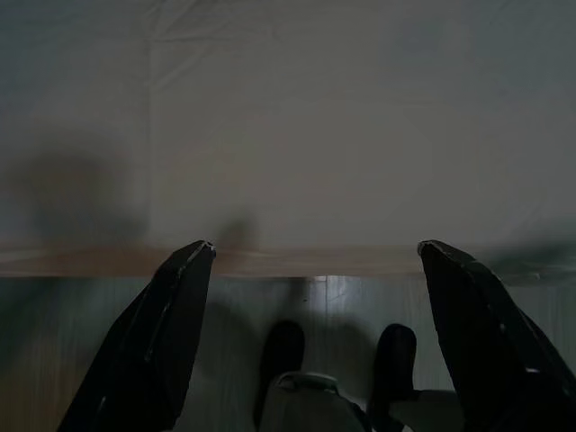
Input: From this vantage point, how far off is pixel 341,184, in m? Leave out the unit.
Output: 0.235
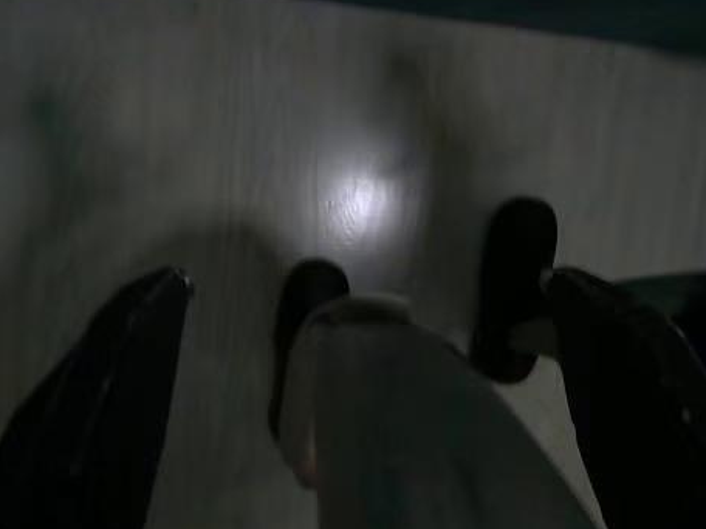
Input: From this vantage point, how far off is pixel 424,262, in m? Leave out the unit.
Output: 0.635
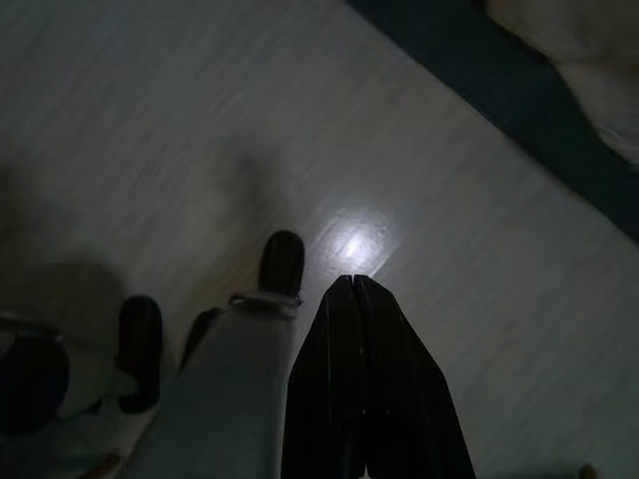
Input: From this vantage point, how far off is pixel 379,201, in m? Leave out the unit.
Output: 0.657
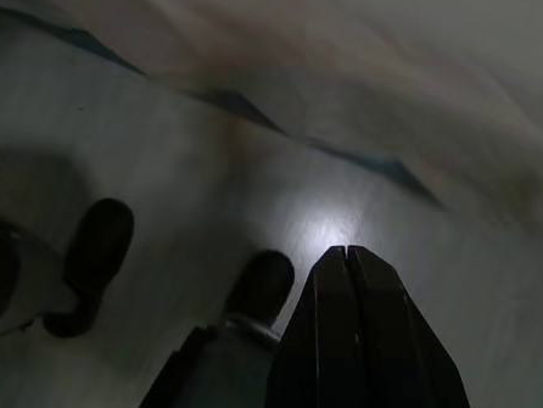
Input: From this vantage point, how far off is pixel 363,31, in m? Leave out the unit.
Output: 0.213
